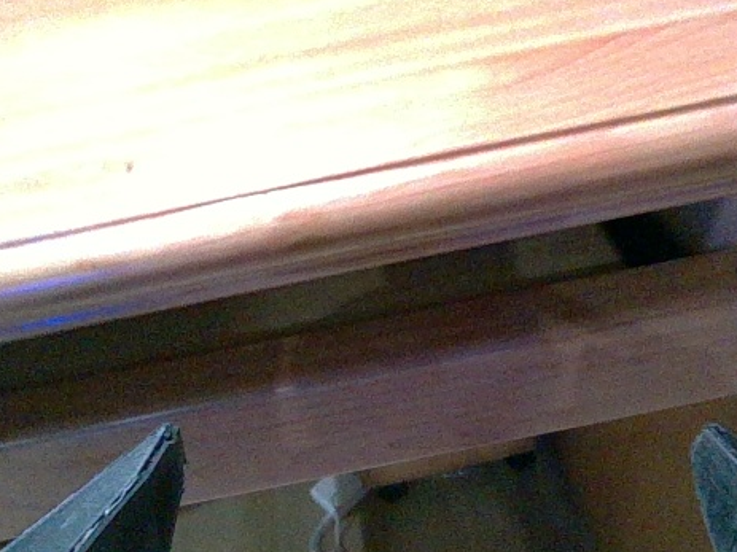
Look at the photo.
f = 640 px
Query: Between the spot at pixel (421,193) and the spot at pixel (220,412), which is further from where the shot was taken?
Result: The spot at pixel (220,412)
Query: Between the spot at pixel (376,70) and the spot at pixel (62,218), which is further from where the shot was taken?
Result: The spot at pixel (376,70)
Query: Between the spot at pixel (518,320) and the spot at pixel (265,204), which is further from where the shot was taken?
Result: The spot at pixel (518,320)
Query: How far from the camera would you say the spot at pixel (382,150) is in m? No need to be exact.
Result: 0.14 meters
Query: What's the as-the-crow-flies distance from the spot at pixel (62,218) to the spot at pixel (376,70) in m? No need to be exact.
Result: 0.09 meters
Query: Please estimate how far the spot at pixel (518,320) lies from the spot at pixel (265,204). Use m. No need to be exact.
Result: 0.07 meters
